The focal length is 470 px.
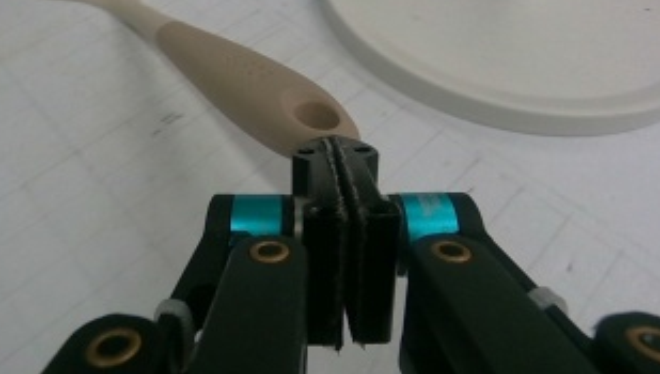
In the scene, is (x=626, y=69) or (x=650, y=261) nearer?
(x=650, y=261)

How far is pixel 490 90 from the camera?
0.205 m

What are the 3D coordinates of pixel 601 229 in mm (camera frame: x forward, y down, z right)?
(183, 15, 100)

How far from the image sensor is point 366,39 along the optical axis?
21.7cm

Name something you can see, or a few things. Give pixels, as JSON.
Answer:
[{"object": "spatula", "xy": [225, 65]}]

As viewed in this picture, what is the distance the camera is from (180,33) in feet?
0.716

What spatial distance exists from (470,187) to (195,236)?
108 mm

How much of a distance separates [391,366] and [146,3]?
0.216 m

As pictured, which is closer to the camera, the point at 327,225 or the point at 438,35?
the point at 327,225

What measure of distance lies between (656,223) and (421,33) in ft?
0.400

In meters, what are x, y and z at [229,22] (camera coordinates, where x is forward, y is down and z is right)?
(0.235, -0.086, -0.053)

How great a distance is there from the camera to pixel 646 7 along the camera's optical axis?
0.245m

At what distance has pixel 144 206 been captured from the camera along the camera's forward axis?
0.172m

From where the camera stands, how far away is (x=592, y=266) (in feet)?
0.574

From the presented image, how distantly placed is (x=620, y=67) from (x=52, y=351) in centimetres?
25.4

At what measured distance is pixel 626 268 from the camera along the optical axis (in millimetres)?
175

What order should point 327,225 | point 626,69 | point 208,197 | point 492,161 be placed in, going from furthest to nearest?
point 626,69, point 492,161, point 208,197, point 327,225

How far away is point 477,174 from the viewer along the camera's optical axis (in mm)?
193
